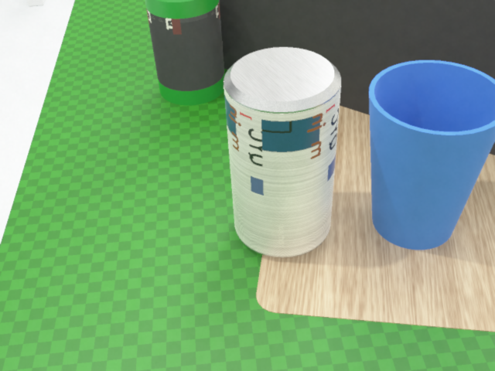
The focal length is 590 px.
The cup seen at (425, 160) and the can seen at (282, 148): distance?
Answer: ~8.0 centimetres
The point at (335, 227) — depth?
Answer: ~40.9 centimetres
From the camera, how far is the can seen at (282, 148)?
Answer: ~32.5 centimetres
